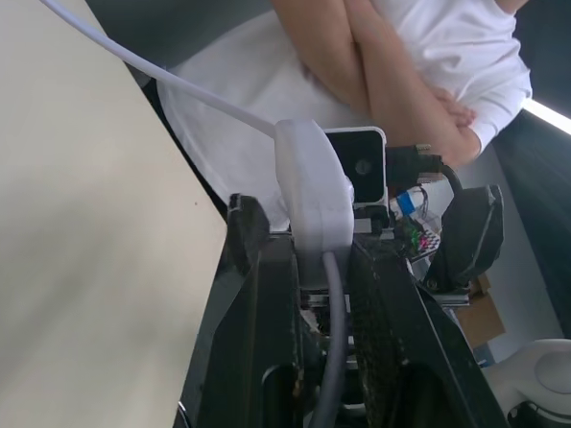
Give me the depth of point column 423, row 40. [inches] 24.3
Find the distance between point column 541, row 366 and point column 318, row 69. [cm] 47.2
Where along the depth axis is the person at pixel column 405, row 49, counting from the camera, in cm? 57.4
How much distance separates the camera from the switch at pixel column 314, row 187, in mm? 89
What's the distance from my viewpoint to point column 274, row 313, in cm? 6.5
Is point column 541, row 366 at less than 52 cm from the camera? yes
